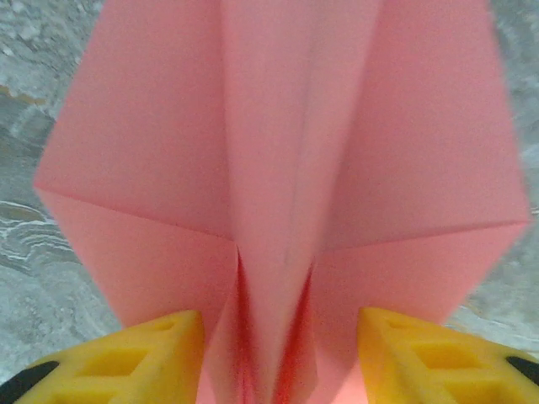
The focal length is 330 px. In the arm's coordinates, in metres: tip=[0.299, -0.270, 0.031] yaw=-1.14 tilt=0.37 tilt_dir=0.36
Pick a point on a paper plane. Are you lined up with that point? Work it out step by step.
Paper plane: pixel (286, 167)
Where the gripper would land: (278, 326)
Error right in the image ~ 0.002 m
Error up in the image ~ 0.045 m
Image right, in the arm's axes = (cos(yaw), sin(yaw)) = (cos(-1.14), sin(-1.14)) = (0.418, -0.909)
Image up, in the arm's axes = (-sin(yaw), cos(yaw)) = (0.909, 0.418)
Move = error right * image right + error up * image up = 0.002 * (0.418, -0.909) + 0.045 * (0.909, 0.418) = (0.042, 0.017) m
Target = tip + move = (0.299, -0.270) + (0.042, 0.017) = (0.341, -0.253) m
Length of the move = sqrt(0.042**2 + 0.017**2) = 0.045 m
Lined up (within 0.02 m)? 0.045 >= 0.02, so no
